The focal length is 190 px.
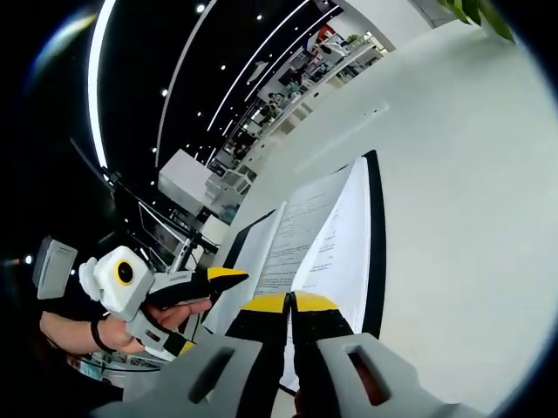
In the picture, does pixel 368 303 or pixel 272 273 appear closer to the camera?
pixel 368 303

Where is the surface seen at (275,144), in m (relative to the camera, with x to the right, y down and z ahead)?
(-0.154, -1.033, 2.632)

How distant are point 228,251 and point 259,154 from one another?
2462 mm

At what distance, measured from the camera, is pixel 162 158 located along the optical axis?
3822mm

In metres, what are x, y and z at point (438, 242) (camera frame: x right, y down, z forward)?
(0.121, 0.024, 0.108)

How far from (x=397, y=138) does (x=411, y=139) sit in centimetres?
3.0

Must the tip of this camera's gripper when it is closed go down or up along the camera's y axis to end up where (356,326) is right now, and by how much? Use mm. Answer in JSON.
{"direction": "down", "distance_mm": 29}

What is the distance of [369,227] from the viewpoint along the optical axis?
0.176 metres

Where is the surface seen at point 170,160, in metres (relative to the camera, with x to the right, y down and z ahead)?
(-3.132, -1.412, 4.128)

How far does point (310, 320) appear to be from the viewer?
7.1cm

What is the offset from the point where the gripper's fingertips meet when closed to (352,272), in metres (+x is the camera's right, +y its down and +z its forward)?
(0.058, -0.007, 0.031)

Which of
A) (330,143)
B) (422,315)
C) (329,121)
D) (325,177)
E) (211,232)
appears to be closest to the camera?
(422,315)

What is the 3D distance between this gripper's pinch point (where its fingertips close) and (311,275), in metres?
0.077

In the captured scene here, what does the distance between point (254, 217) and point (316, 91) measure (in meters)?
2.039

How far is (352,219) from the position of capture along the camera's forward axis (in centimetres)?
20.3

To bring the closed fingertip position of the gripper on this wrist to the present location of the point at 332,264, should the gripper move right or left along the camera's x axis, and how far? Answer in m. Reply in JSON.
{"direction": "right", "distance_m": 0.045}

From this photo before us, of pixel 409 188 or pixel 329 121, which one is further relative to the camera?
pixel 329 121

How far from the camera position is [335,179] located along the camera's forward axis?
0.285 m

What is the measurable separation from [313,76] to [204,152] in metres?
3.986

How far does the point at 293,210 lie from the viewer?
33.2 cm

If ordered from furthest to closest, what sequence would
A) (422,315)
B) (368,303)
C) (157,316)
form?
(157,316)
(368,303)
(422,315)

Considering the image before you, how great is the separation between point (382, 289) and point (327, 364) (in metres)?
0.111

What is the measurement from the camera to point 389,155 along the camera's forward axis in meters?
0.215

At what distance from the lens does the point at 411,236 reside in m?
0.134

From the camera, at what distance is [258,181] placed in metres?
0.862

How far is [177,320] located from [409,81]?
61.1cm

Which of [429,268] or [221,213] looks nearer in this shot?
[429,268]
